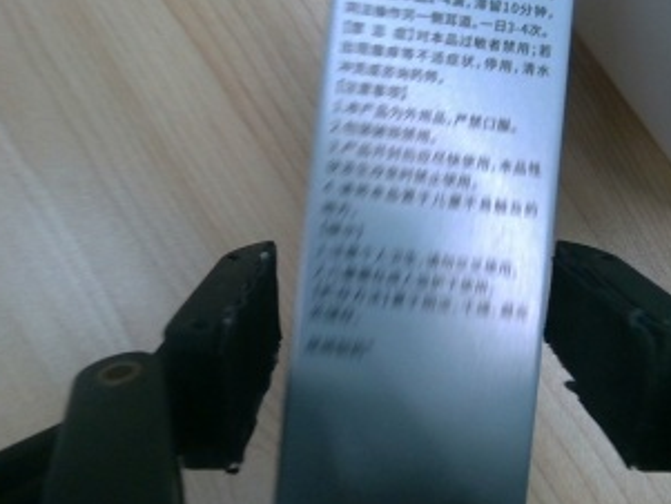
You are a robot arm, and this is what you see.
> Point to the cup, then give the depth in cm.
no cup in this image
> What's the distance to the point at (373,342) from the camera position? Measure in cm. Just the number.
8.8
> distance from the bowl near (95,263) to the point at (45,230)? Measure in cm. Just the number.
not found
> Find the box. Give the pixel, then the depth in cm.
(435,181), 8.8 centimetres
